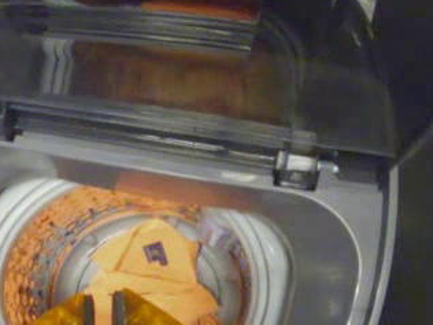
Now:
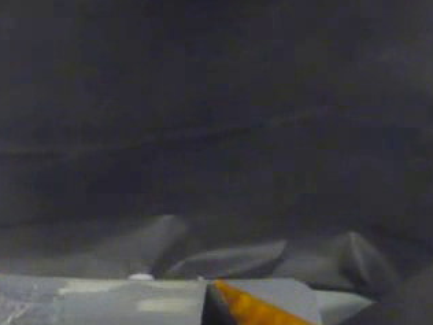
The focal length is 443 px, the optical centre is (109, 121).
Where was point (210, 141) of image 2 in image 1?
out of view
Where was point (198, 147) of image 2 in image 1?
out of view
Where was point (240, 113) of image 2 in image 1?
out of view
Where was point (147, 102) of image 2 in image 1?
out of view
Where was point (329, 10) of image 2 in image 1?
out of view
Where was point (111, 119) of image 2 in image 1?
out of view
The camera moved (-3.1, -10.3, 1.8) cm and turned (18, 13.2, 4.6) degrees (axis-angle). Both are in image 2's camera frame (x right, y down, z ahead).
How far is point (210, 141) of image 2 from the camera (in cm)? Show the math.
In image 1: out of view, so can't triangulate
Depth ≈ 57.4 cm
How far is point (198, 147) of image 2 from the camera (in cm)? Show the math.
In image 1: out of view, so can't triangulate
Depth ≈ 58.0 cm
